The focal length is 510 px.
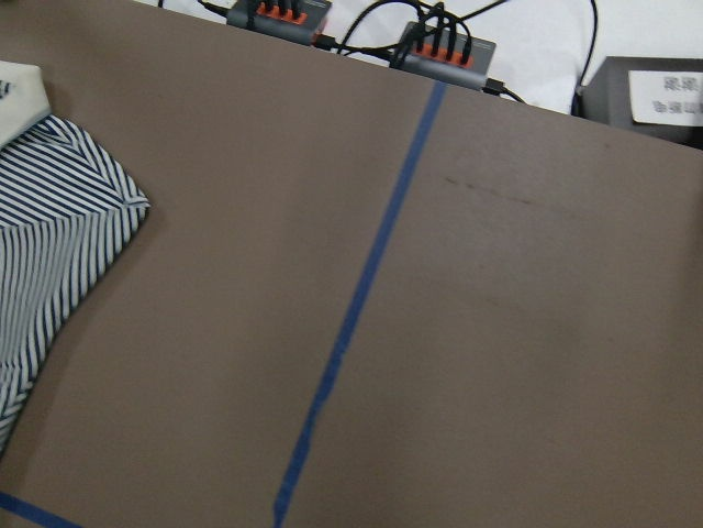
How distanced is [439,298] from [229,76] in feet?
0.82

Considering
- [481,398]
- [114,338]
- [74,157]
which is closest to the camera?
[481,398]

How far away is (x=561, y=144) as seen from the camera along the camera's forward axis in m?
0.39

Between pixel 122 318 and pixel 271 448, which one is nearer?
pixel 271 448

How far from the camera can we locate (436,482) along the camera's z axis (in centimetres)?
33.8

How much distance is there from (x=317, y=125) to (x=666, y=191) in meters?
0.27

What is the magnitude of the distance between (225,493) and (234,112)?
28.6cm

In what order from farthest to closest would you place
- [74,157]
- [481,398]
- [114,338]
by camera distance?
[74,157] > [114,338] > [481,398]

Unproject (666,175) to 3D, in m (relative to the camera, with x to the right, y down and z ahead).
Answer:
(0.233, -0.065, 0.376)

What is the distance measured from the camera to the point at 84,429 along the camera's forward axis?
36.2cm

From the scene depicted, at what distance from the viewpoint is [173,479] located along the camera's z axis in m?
0.35

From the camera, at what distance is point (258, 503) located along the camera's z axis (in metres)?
0.34

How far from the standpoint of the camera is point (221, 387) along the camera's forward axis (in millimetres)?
362

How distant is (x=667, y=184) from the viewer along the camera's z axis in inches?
14.76

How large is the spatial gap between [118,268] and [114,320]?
4.0 cm

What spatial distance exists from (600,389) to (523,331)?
0.206 ft

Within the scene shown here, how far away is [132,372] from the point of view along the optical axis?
0.37m

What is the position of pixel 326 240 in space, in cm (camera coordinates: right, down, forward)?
(-2.0, -1.7, 38.2)

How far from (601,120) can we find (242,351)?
14.09 inches

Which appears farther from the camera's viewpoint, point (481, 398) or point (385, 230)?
point (385, 230)

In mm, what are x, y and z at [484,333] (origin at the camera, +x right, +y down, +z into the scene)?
(93, 50, 359)

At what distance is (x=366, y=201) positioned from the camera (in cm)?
38.7

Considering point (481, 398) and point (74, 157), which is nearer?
point (481, 398)
